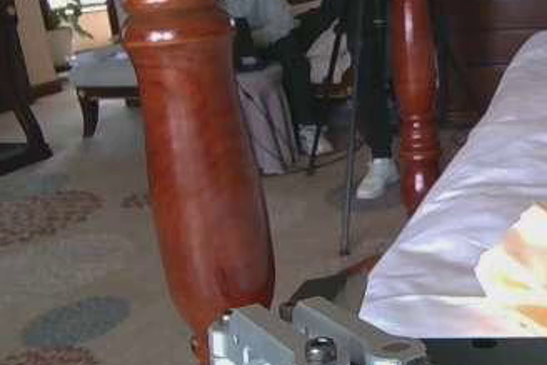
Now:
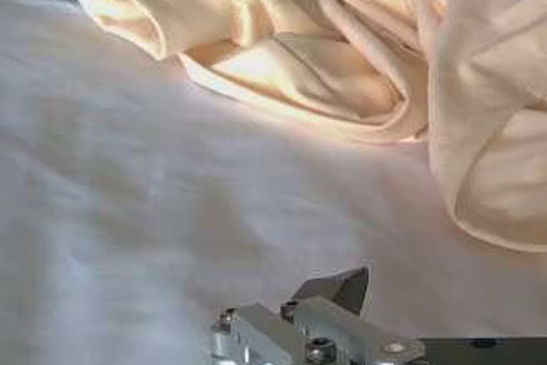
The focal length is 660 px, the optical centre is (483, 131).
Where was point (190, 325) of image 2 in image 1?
out of view
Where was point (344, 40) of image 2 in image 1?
out of view
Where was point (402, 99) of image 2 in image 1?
out of view
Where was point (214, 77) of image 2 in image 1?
out of view
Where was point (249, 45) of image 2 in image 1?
out of view
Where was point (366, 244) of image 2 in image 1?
out of view
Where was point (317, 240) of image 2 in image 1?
out of view
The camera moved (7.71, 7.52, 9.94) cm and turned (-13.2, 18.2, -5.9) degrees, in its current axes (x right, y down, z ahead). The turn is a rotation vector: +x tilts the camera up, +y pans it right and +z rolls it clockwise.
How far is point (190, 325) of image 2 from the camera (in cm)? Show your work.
Same point in image 1: out of view, so can't triangulate
Estimated depth ≈ 20.2 cm
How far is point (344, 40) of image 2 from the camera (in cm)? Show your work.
Same point in image 1: out of view, so can't triangulate
Estimated depth ≈ 35.1 cm
